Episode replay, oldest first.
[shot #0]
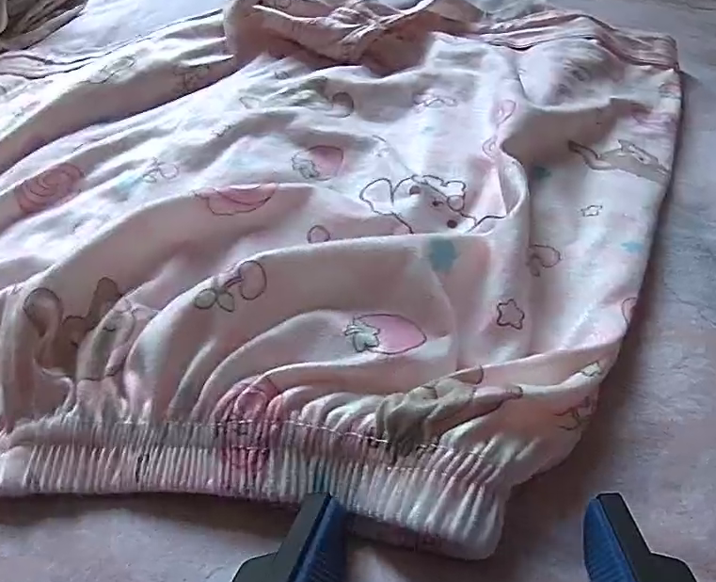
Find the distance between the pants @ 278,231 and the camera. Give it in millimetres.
Around 185 mm.
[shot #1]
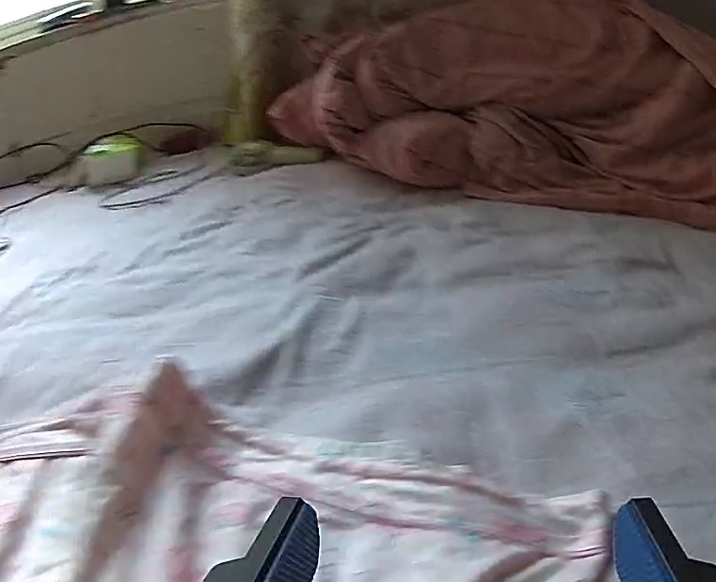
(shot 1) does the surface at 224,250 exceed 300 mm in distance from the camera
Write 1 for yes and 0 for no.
1
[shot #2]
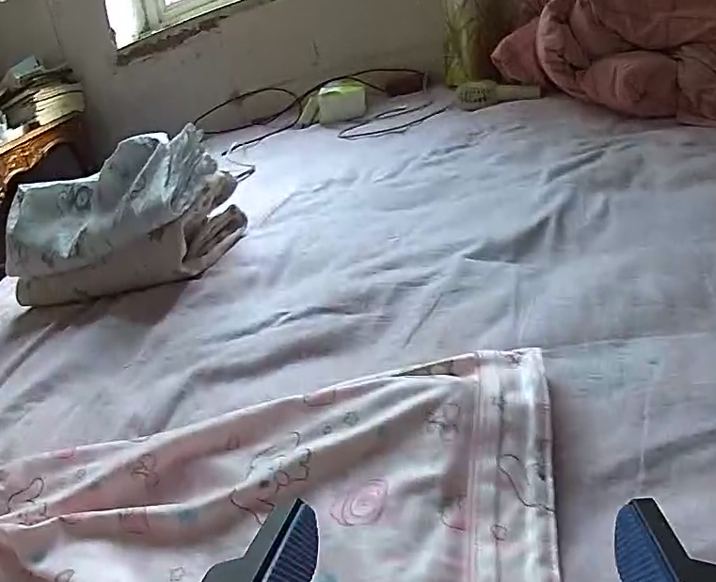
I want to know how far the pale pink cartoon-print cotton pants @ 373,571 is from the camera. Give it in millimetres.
213 mm or so.
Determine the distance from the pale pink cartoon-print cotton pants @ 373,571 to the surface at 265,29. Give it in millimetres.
The distance is about 1399 mm.
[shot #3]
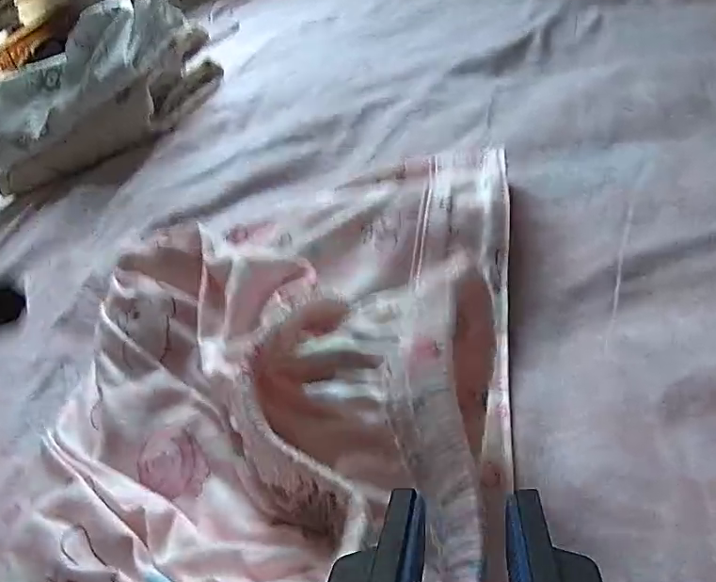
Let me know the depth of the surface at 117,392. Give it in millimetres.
Estimated at 209 mm.
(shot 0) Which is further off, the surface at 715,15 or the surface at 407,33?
The surface at 715,15, by depth.
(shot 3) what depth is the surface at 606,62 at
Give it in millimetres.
It's roughly 372 mm from the lens.
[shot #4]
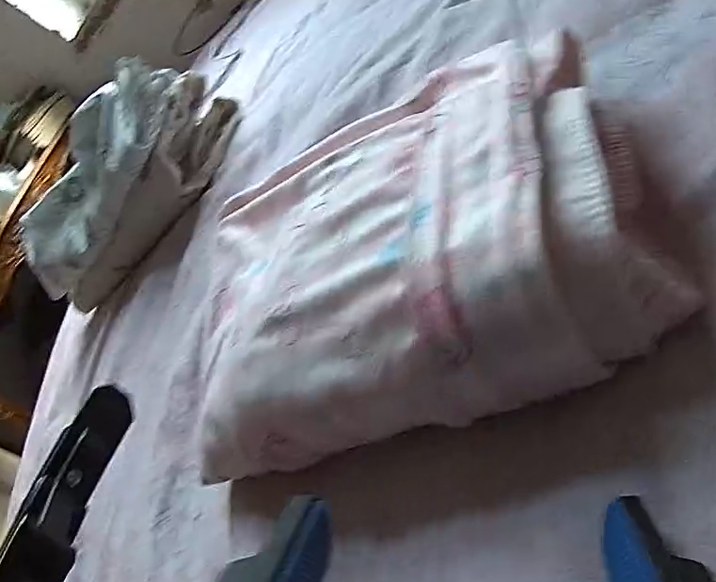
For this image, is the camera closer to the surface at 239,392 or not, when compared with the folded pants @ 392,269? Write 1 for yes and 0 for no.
0
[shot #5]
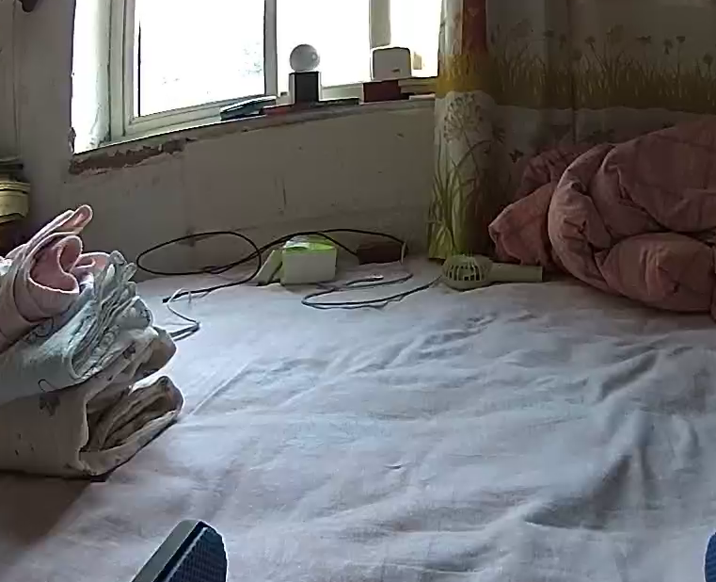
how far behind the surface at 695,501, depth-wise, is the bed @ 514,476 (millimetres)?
It's 56 mm deeper.
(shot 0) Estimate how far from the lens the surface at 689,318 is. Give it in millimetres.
I'd say 159 mm.
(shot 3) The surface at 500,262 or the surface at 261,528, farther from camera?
The surface at 500,262 is farther.
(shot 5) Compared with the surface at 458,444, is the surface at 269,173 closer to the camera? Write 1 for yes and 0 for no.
0
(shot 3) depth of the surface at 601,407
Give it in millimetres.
Estimated at 171 mm.
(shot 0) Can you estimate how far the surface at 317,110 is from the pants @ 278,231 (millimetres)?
Just about 89 mm.
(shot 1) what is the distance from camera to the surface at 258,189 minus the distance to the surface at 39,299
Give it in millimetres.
282 mm more distance.
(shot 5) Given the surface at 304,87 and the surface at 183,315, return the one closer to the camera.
Should be the surface at 183,315.
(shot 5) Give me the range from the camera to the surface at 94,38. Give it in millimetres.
Somewhere near 1391 mm.
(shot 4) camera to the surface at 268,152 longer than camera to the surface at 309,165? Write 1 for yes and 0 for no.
1
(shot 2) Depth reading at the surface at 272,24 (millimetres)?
I'd estimate 1341 mm.
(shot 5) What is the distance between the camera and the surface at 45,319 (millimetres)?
Around 387 mm.
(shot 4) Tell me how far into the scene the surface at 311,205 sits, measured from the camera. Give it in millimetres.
It's roughly 213 mm from the lens.
